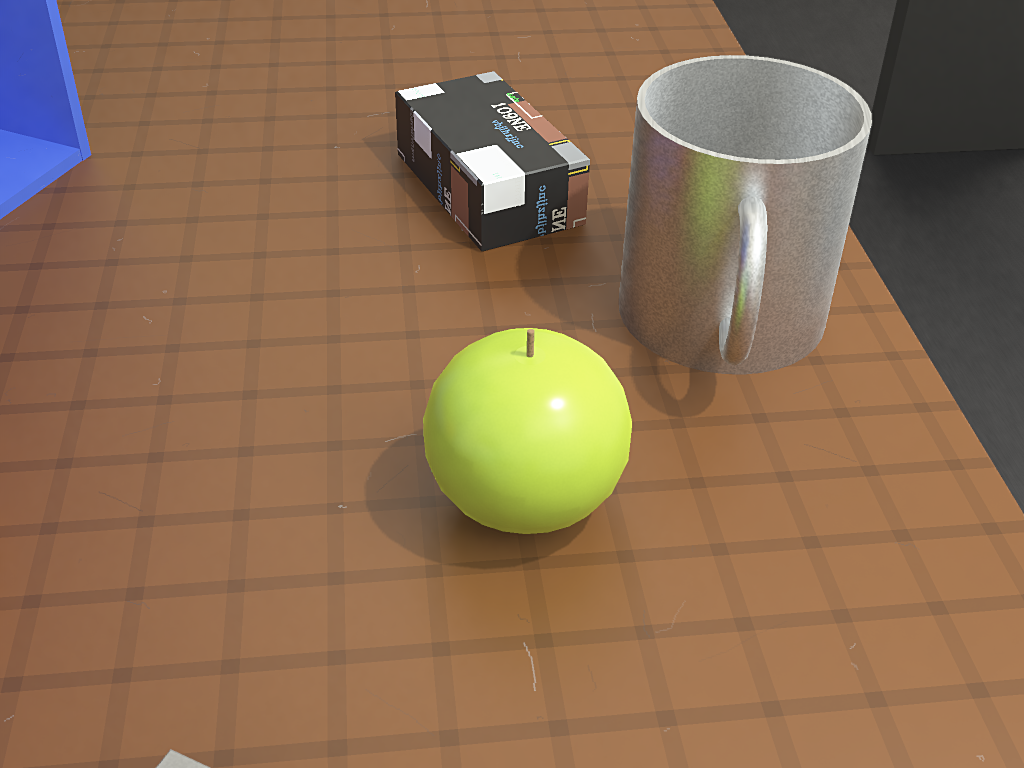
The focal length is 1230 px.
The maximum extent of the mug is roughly 134 millimeters.
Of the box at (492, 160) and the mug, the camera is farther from the box.
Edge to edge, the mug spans 88 millimeters.
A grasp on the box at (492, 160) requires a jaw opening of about 66 millimeters.
